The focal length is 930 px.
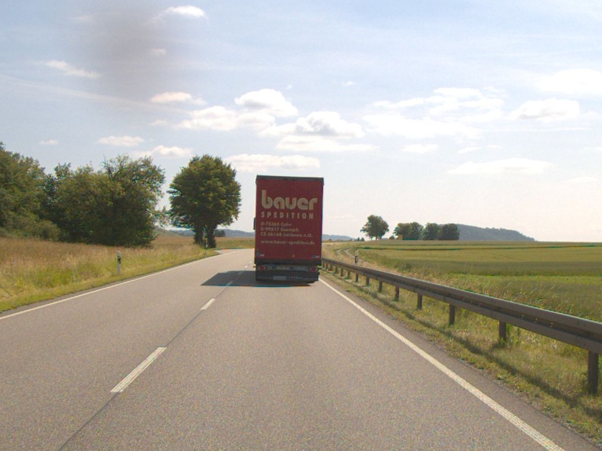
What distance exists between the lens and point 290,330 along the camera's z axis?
16.6m

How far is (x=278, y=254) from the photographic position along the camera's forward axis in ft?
113

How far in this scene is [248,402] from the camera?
29.5 feet

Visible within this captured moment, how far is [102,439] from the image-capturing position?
731 centimetres

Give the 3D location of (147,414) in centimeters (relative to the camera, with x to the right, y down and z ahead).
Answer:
(-139, 163, 842)

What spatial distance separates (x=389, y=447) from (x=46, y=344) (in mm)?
8172

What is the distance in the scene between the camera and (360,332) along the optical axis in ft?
54.0

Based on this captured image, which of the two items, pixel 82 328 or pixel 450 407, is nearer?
pixel 450 407

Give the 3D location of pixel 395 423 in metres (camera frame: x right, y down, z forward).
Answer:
(0.82, 1.65, 8.14)

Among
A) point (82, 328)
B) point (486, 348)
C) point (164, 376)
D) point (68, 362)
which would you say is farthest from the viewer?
point (82, 328)

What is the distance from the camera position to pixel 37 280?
102 feet

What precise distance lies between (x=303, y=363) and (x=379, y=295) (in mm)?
15996

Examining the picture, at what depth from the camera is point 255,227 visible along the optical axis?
34089 millimetres

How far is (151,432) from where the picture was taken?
7.53 meters

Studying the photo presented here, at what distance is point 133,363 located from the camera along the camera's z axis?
38.4 feet

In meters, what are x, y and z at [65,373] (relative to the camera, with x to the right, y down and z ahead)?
(-2.76, 1.65, 10.90)

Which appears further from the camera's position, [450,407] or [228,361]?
[228,361]

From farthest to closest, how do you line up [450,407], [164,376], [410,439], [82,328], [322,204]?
1. [322,204]
2. [82,328]
3. [164,376]
4. [450,407]
5. [410,439]

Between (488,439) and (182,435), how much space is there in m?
2.45

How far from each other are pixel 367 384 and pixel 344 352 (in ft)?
9.66

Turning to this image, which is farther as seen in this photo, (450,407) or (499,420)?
(450,407)

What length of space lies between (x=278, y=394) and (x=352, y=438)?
2.36 meters

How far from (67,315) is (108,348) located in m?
6.20
